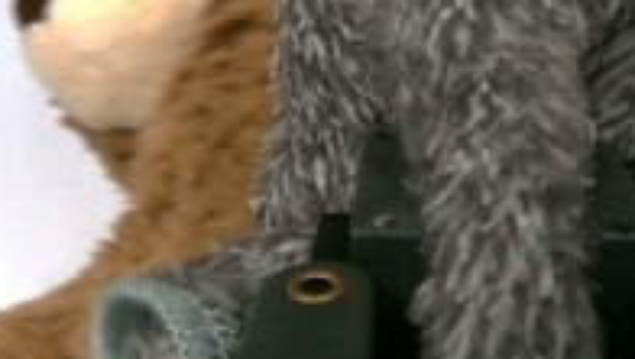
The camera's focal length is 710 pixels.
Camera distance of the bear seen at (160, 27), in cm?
About 18.2 cm

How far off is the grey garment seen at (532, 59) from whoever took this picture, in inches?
About 3.1 in

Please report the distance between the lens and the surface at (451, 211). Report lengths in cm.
About 7.4 cm

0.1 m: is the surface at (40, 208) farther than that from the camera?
Yes

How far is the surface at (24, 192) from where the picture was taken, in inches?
About 10.4 in

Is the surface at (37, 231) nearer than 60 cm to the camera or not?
Yes

